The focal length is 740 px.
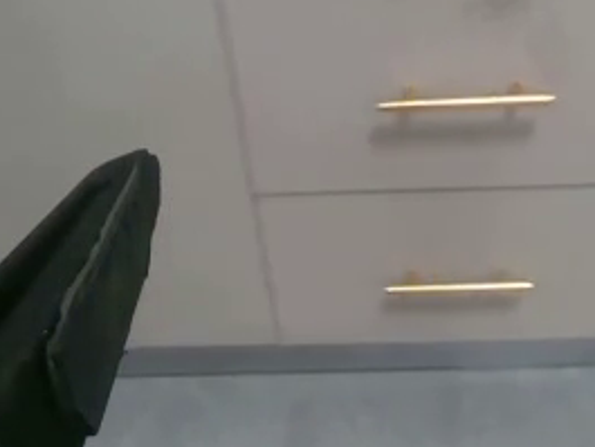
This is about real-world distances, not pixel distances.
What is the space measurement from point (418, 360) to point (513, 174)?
0.31 metres

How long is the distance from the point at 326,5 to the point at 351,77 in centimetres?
7.2

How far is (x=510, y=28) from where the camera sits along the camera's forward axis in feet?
1.99

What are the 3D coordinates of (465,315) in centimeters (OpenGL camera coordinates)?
(20.1, -10.9, -86.0)

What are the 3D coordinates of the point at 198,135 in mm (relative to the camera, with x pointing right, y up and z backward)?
(-92, 85, -718)

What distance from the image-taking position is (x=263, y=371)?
941 mm

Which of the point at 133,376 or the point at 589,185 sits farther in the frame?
the point at 133,376

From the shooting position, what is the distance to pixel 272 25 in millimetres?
631

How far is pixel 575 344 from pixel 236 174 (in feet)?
1.54

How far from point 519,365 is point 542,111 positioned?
1.203 ft

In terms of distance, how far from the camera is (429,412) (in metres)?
0.87

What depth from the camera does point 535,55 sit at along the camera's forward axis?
0.62 meters

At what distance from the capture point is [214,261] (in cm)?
82.7

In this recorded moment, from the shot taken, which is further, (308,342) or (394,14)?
(308,342)

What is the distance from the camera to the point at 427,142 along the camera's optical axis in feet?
2.27

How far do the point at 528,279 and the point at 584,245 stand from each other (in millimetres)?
75

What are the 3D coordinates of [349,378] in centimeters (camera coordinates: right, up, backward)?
(6.6, -19.1, -91.5)

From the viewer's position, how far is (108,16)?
0.65 metres

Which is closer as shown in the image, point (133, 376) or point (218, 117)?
point (218, 117)

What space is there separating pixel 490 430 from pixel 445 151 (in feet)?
1.15

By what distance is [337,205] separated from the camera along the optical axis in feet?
2.49
